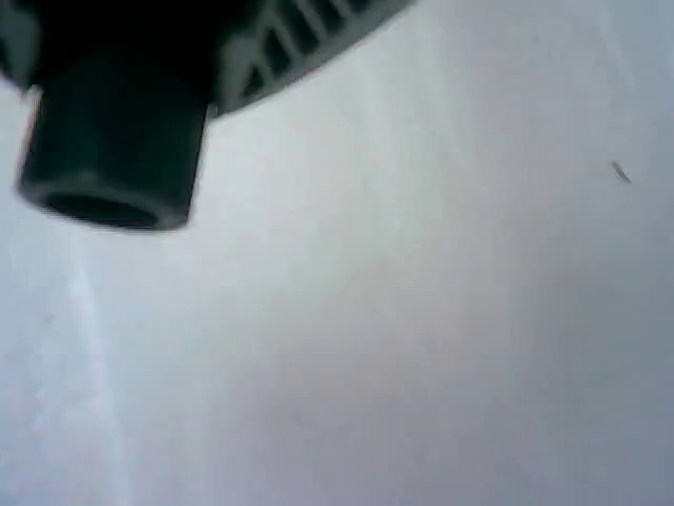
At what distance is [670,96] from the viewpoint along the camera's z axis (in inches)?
7.89

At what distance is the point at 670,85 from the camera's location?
0.655 feet

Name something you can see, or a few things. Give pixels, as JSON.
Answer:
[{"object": "dark sleeve", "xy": [110, 138]}]
